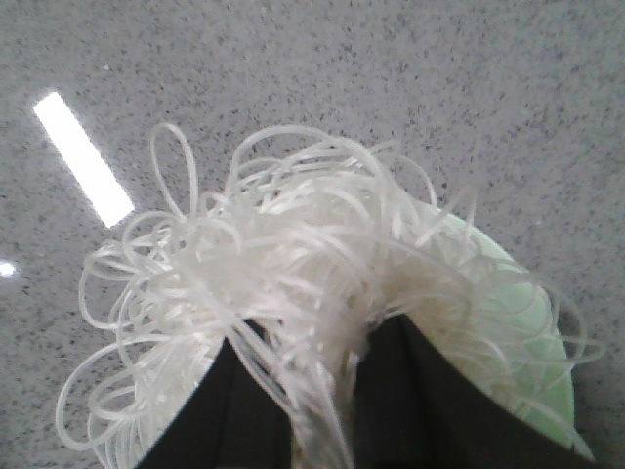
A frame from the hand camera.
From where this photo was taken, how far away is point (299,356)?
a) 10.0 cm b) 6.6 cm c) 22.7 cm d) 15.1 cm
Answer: a
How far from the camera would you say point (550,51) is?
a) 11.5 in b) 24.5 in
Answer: a
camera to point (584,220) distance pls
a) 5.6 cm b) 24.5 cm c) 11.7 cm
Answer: b
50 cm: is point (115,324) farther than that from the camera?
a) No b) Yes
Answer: a
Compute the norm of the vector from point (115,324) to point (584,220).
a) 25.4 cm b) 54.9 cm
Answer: a
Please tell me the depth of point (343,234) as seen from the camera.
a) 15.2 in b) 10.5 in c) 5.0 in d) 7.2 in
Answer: c
